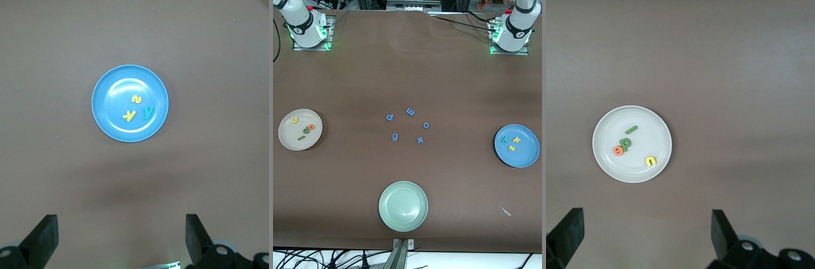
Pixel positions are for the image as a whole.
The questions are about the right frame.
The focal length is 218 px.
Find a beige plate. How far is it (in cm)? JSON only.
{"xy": [608, 152], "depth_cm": 56.3}
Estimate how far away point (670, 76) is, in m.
0.534
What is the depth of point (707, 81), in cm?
53.4
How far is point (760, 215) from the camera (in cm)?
60.1
